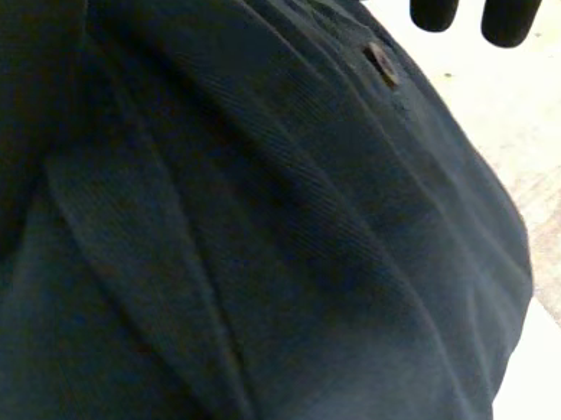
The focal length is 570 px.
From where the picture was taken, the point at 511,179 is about 68.3 centimetres away.
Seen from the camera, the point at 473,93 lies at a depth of 73.3 centimetres.
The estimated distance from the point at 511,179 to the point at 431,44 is 22.9 centimetres.
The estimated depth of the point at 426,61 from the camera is 78.1 centimetres.
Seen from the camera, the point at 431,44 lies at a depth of 78.1 centimetres.
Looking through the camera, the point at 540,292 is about 63.8 centimetres away.
